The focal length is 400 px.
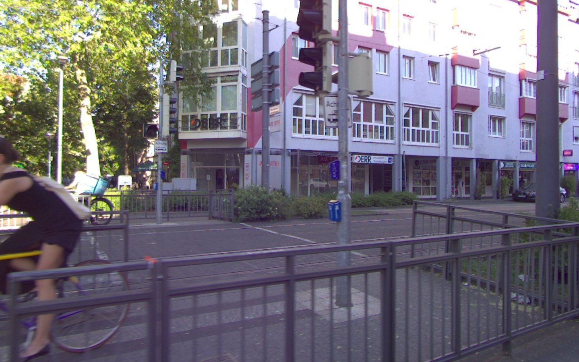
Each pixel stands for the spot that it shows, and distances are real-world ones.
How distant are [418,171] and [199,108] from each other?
62.9 ft

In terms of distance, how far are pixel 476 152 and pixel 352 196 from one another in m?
14.5

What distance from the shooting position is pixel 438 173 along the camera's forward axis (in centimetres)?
2914

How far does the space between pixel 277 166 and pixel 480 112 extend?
61.7 feet

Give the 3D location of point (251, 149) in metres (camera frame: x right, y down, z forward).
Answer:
(-2.08, -1.64, 21.12)

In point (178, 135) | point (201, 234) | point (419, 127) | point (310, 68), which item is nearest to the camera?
point (310, 68)

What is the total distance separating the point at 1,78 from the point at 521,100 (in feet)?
117

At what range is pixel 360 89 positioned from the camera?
14.4 feet

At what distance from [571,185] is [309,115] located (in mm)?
30375

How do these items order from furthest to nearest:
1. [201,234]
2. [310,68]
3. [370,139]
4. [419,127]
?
[419,127]
[370,139]
[201,234]
[310,68]

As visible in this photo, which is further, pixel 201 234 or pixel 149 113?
pixel 149 113

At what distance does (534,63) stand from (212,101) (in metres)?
16.9

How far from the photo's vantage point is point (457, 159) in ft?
109

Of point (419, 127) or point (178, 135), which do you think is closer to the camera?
point (178, 135)

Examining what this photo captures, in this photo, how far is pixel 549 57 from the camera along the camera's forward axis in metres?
5.61

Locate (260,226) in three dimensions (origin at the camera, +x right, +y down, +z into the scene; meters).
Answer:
(-0.76, 1.13, 10.25)

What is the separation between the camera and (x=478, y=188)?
30.7 meters

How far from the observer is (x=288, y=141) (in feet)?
73.3

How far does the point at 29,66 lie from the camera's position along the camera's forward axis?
1357 cm

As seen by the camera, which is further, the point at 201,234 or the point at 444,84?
the point at 444,84

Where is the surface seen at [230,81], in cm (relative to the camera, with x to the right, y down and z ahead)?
(-306, -496, 2033)

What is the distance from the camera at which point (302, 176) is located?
30.1 meters

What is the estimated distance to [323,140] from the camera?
23661mm
